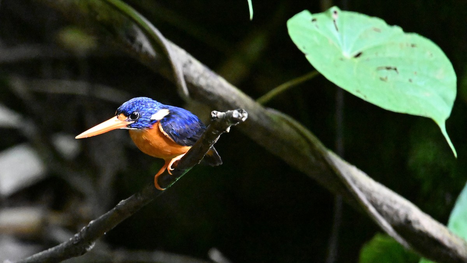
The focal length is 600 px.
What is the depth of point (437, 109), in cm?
63.8
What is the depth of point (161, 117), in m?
0.433
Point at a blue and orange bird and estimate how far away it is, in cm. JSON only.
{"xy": [158, 130], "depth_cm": 43.0}
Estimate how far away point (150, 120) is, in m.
0.425
